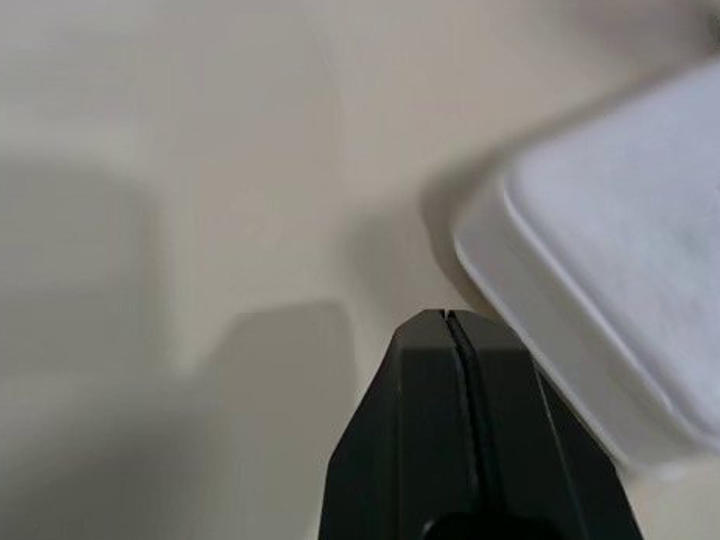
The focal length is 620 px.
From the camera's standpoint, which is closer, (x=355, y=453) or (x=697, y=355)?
(x=355, y=453)

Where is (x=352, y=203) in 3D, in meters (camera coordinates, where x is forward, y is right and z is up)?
(0.163, -0.002, 0.017)

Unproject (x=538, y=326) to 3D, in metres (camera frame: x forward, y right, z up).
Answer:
(0.134, 0.040, -0.013)

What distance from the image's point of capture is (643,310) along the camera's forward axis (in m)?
0.126

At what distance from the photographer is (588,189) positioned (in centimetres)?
14.5

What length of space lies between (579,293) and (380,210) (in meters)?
0.058

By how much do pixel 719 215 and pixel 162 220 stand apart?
139 millimetres

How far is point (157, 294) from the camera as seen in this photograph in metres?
0.134

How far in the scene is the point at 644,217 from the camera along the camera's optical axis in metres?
0.147

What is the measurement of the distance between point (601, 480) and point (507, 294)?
7.9 cm

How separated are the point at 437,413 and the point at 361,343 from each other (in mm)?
78

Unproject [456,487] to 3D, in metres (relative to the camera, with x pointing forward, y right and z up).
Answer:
(0.058, 0.009, -0.021)

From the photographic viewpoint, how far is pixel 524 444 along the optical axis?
0.200ft

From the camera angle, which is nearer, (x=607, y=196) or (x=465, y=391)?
(x=465, y=391)

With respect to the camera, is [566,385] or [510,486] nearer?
[510,486]

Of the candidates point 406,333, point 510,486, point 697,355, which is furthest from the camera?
point 697,355

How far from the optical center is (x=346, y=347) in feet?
0.463

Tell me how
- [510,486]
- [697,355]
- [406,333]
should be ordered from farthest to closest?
[697,355], [406,333], [510,486]

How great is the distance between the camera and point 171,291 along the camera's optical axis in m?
0.135

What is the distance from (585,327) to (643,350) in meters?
0.013

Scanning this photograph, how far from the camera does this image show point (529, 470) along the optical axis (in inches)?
2.31

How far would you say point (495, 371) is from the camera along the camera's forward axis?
7.0 cm
